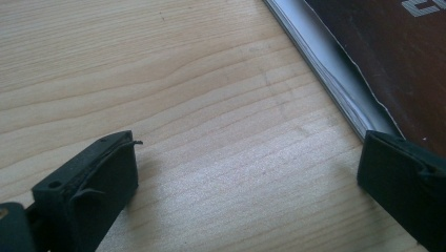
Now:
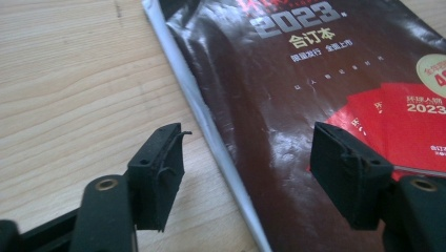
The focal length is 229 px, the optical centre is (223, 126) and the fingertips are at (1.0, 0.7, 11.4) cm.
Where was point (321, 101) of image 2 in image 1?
out of view
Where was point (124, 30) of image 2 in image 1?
[230, 6]
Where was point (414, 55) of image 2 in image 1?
out of view
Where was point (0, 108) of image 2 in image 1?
[100, 97]
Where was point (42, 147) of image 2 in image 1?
[154, 148]
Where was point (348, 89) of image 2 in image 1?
out of view
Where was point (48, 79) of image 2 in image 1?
[150, 62]
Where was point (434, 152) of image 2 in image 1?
out of view
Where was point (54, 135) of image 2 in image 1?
[166, 134]
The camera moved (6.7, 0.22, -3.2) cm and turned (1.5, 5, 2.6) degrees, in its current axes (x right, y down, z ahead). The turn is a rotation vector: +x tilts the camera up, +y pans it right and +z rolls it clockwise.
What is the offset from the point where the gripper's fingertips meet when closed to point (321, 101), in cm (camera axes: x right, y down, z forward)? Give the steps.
In image 1: out of view, so can't triangulate
Estimated depth ~ 15.1 cm
Right of the camera = (x - centre x) * depth / focal length = (321 - 223) * 15.1 / 229 = 6.5 cm
Down from the camera = (y - centre y) * depth / focal length = (101 - 126) * 15.1 / 229 = -1.6 cm
Offset = (right, down, depth) - fingertips = (6.5, -1.6, 15.1) - (1.0, 0.7, 11.4) = (5.5, -2.3, 3.7) cm
Between the fingers? no
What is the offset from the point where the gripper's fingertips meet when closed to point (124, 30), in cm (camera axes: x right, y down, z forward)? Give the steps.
In image 1: (230, 6)
Lens distortion: small
With the camera's turn undone = (230, 6) rotated by (-1.5, -5, -2.6) degrees = (205, 14)
Parallax in x = 205 - 124 = 81 px
Pixels from centre = 205 - 223 = -18 px
Depth = (focal length * move right - pixels from centre * move ahead) / parallax = (229 * 6.7 - (-18) * (-3.2)) / 81 = (1534.3 - 57.6) / 81 = 1476.7 / 81 = 18.2 cm
Right of the camera = (x - centre x) * depth / focal length = (124 - 223) * 18.2 / 229 = -7.9 cm
Down from the camera = (y - centre y) * depth / focal length = (30 - 126) * 18.2 / 229 = -7.6 cm
Offset = (right, down, depth) - fingertips = (-7.9, -7.6, 18.2) - (1.0, 0.7, 11.4) = (-8.9, -8.3, 6.8) cm
Between the fingers? no
